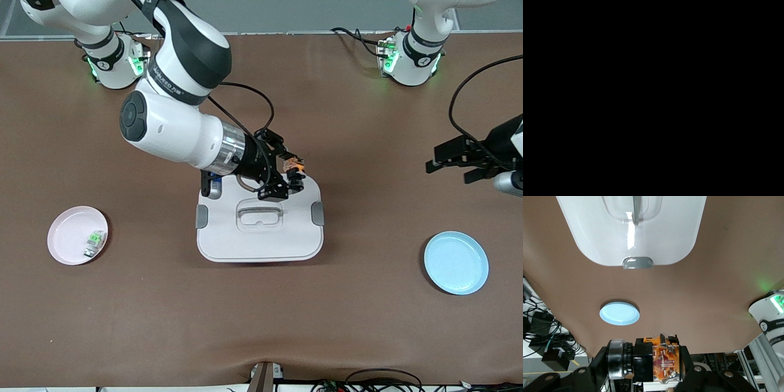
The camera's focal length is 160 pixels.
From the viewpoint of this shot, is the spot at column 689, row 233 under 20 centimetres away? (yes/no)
no
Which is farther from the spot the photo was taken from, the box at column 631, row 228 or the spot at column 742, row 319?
the spot at column 742, row 319
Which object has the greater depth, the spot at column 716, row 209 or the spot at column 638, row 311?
the spot at column 638, row 311
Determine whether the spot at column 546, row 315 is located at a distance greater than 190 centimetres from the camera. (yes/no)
no
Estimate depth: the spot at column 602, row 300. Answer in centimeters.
69.0 centimetres
